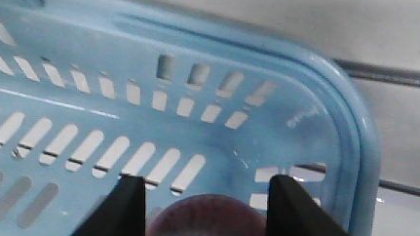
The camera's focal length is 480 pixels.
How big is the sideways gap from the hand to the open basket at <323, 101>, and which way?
right by 4.2 cm
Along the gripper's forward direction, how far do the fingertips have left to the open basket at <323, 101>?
5.5 cm
